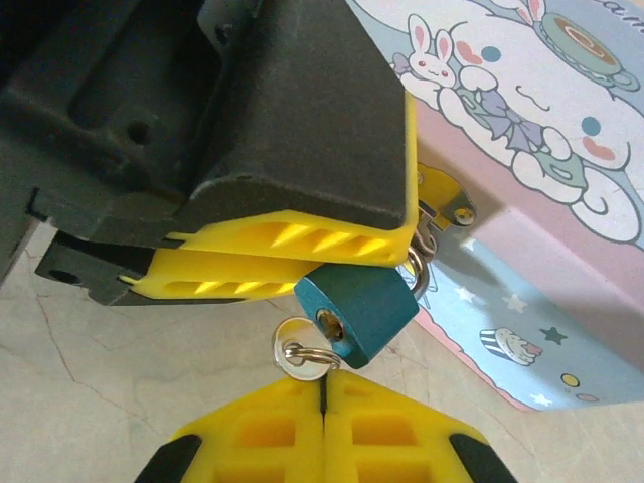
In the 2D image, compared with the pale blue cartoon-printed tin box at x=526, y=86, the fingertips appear lower.
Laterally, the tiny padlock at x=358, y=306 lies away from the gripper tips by 0.7 cm to the right.
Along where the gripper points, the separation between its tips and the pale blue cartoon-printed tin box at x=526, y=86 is 5.3 cm.
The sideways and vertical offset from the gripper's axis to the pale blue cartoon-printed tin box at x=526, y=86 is 5.8 cm to the right and 6.3 cm up.
